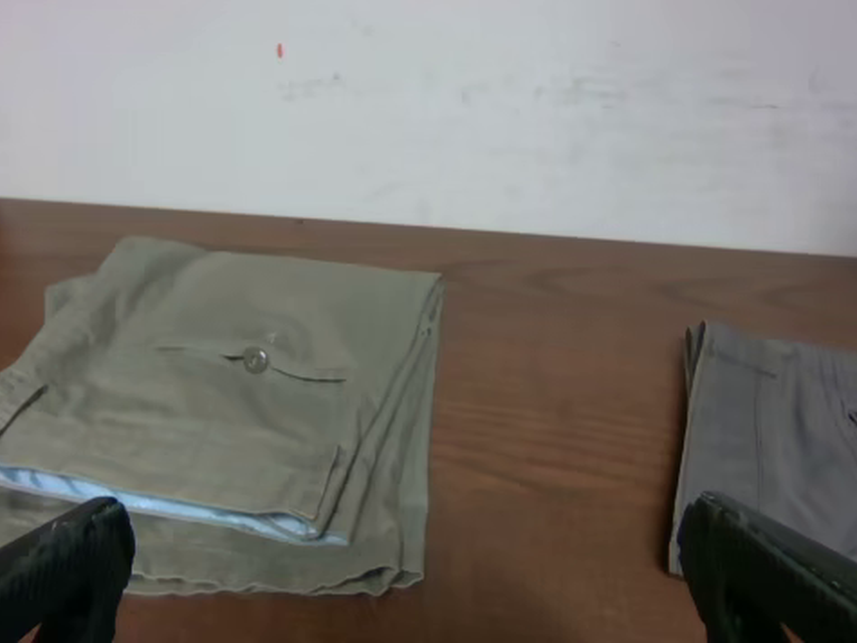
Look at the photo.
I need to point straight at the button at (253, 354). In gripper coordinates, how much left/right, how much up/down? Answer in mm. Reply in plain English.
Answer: To center the button at (253, 354) on the tool axis, the gripper moves 99 millimetres left and 111 millimetres down.
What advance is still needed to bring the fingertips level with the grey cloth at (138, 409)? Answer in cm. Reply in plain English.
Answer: Along the gripper's pointing direction, the grey cloth at (138, 409) lies ahead of the fingertips by 19.9 centimetres.
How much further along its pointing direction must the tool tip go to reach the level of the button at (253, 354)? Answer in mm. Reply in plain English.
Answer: The axial distance from the jaws to the button at (253, 354) is 252 millimetres.
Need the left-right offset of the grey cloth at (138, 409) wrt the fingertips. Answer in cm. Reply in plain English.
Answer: Lining my fingers up with the grey cloth at (138, 409) takes a sideways move of 15.1 centimetres left.
